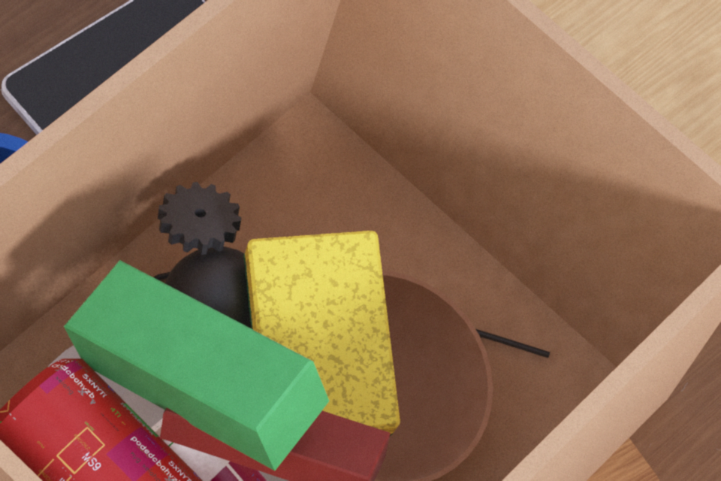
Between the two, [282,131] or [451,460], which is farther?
[282,131]

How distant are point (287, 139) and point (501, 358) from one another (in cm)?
19.1

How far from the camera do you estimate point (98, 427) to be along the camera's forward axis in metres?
1.308

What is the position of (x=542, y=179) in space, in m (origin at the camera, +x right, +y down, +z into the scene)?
(0.105, -0.035, 1.507)

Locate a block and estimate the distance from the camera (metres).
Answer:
(198, 364), 1.297 metres

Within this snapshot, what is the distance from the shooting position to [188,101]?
144.8cm

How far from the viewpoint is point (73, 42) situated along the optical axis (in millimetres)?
1607

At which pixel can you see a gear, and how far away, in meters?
(199, 218), 1.476 meters

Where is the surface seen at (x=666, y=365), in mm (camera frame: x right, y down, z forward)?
(166, 68, 1420)

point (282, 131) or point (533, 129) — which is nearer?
point (533, 129)

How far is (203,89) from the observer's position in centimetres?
145.4

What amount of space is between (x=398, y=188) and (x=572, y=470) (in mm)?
258

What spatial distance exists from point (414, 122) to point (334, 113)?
0.077 meters

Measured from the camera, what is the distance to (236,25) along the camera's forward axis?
142.1 cm

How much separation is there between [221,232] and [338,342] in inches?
3.82

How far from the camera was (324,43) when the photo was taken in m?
1.578

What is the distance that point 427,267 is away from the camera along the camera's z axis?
1.585m

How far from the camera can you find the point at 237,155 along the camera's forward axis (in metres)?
1.597
